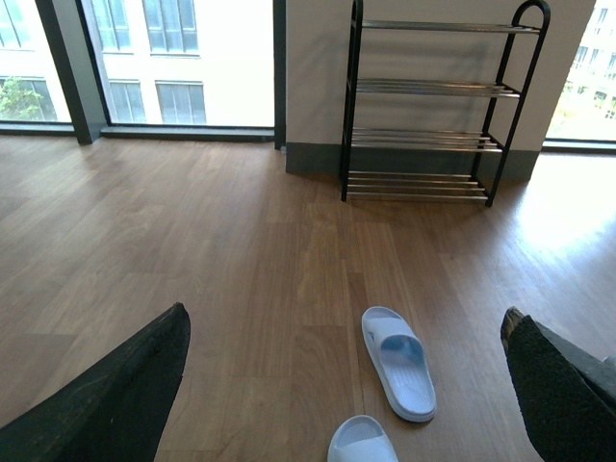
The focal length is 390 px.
(1) please estimate depth for the spot at column 288, row 393
I need it in m. Answer in a sentence.
Solution: The image puts the spot at column 288, row 393 at a depth of 0.66 meters.
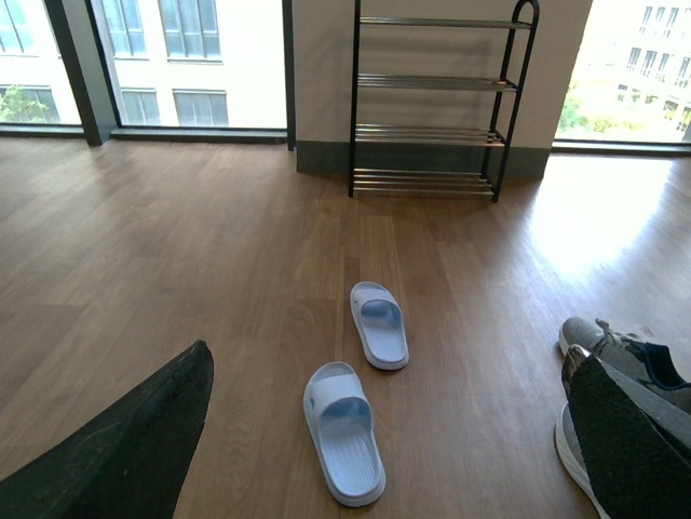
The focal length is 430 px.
(2) please estimate depth for the spot at column 542, row 175
I need it in m. Answer in a sentence.
Solution: The image puts the spot at column 542, row 175 at a depth of 1.68 meters.
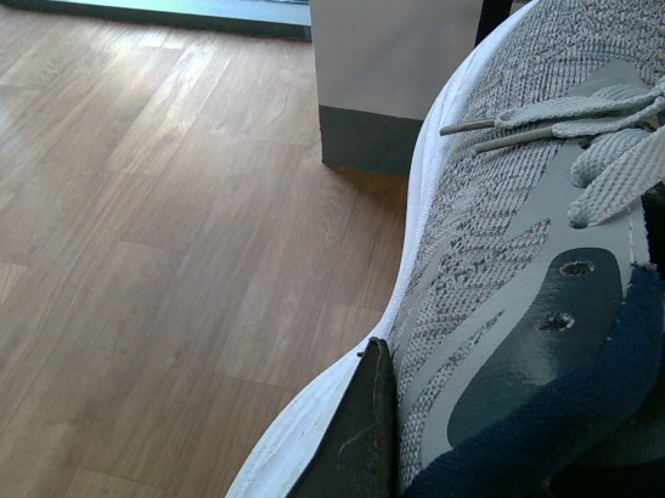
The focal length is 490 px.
(3) please estimate depth for the white pillar at column 385, row 39
I need it in m. Answer in a sentence.
Solution: The image puts the white pillar at column 385, row 39 at a depth of 0.61 meters.
